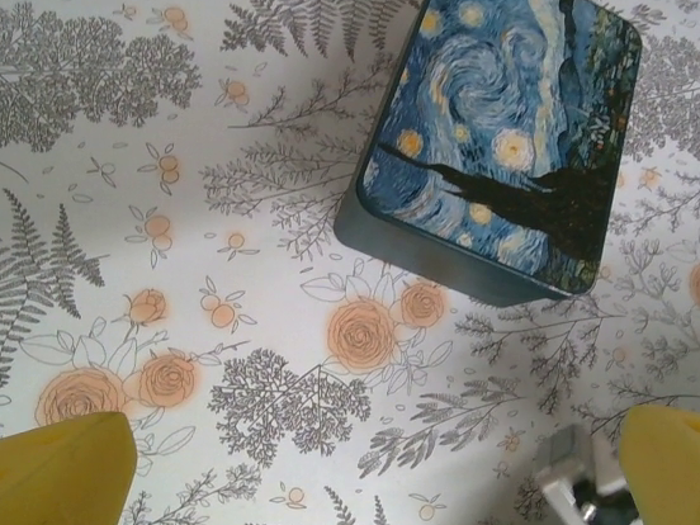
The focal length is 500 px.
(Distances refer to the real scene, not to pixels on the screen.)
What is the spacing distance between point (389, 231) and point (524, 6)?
5.81 inches

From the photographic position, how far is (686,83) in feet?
1.234

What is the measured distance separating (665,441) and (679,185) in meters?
0.346

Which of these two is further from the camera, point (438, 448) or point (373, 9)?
point (373, 9)

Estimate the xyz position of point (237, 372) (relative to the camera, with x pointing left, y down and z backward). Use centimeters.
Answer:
(6.0, 5.9, -26.8)

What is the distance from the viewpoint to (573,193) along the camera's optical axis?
24.4 centimetres

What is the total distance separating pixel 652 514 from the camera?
8.5 cm

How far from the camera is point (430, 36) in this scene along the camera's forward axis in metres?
0.244

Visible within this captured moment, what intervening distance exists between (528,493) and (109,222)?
282 millimetres

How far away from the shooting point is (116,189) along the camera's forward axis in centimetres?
27.4

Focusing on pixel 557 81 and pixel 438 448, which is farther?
pixel 438 448

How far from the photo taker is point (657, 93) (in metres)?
0.368

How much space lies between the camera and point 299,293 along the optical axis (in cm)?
28.3

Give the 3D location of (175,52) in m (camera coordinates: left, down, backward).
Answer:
(0.104, -0.126, -0.296)

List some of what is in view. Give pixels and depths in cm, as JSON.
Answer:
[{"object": "painted box", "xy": [505, 123], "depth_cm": 24.4}]

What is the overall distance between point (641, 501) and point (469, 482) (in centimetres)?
21.0

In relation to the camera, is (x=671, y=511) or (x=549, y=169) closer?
(x=671, y=511)

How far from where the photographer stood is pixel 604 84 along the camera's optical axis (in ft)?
0.859
